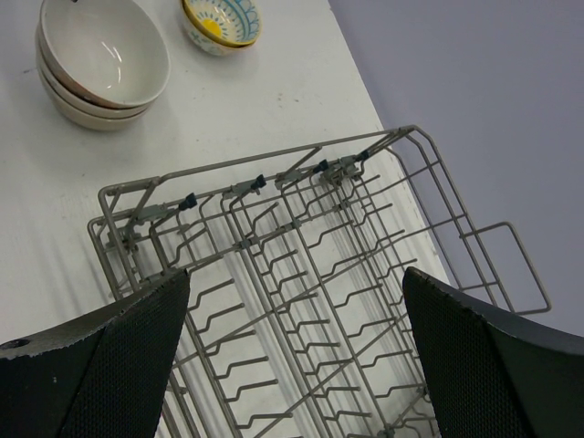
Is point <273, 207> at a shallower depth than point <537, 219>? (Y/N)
Y
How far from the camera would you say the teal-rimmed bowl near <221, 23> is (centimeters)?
54.7cm
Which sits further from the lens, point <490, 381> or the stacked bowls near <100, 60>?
the stacked bowls near <100, 60>
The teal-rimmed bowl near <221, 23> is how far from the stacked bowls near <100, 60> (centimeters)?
21.4cm
